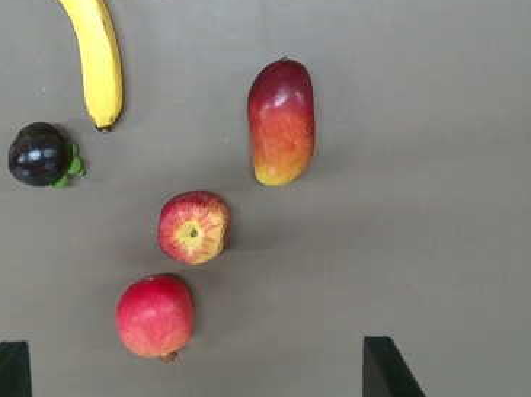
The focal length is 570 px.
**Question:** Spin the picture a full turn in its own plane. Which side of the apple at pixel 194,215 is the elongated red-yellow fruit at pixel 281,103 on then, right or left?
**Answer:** Right.

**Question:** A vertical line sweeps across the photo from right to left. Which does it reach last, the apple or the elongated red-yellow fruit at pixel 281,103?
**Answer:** The apple.

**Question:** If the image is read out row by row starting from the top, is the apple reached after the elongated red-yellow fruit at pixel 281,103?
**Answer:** Yes.

